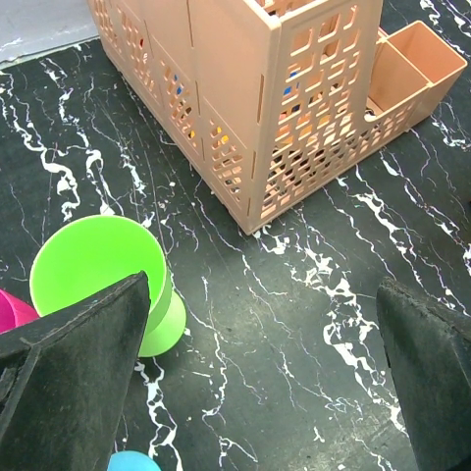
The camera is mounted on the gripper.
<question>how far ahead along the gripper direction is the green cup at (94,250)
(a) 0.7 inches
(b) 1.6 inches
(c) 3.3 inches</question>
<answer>c</answer>
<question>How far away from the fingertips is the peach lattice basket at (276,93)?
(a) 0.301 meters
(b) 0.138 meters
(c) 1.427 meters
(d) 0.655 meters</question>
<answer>b</answer>
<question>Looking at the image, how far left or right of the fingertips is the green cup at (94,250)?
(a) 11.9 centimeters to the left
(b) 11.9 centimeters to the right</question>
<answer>a</answer>
